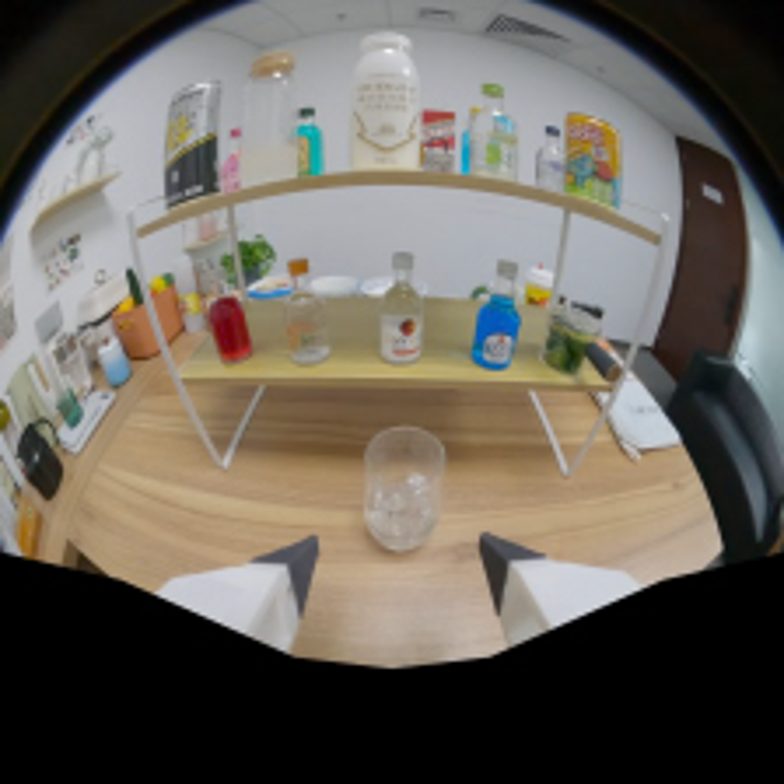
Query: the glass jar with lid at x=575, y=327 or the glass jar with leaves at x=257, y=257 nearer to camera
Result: The glass jar with lid.
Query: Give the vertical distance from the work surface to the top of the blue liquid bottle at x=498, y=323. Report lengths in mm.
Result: Its top is 251 mm up.
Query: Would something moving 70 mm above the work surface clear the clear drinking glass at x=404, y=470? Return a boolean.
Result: false
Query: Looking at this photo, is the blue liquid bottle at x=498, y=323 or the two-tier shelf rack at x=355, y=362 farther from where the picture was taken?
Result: The two-tier shelf rack lies farther out.
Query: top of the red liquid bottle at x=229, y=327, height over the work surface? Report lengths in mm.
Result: It reaches 225 mm.
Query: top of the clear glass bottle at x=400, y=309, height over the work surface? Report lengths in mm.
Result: It reaches 250 mm.
